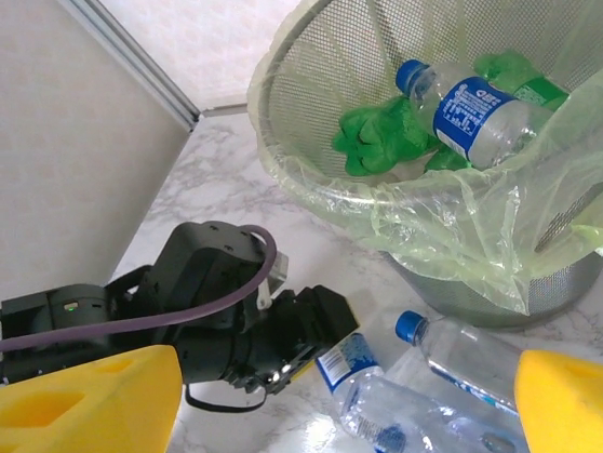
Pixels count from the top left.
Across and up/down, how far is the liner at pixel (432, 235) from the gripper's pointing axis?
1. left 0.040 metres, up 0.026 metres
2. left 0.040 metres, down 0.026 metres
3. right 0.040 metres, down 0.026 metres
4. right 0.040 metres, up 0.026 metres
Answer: 3
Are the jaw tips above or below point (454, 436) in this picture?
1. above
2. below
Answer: 1
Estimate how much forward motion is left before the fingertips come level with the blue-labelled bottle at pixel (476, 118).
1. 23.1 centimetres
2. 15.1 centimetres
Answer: 1
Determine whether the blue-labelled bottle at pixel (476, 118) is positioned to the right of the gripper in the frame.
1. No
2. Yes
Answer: 2
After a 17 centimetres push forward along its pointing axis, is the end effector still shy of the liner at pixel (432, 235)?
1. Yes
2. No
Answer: 2
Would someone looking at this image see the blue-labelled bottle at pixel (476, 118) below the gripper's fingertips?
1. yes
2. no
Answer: 2
